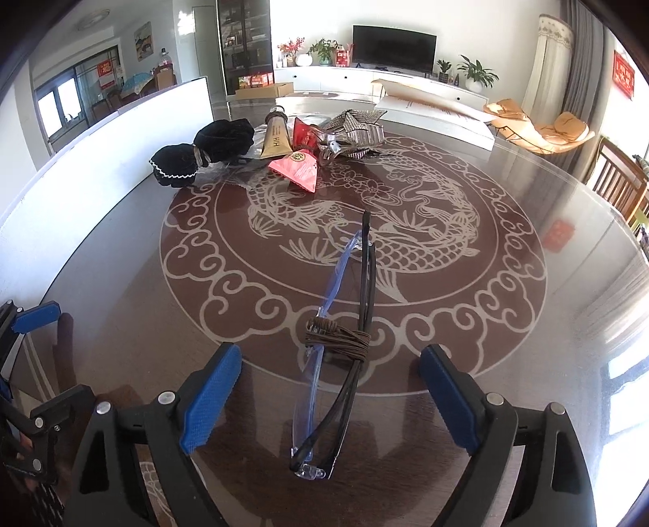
camera range to the white box @ [434, 109]: 34.7 cm
camera range to the gold tube @ [276, 137]: 24.0 cm
camera range to the red packet @ [299, 170]: 19.5 cm
camera range to the spot at [394, 103]: 34.7 cm
camera range to the spot at [493, 111]: 127.7 cm
camera range to the round brown table @ [507, 365]: 11.2 cm
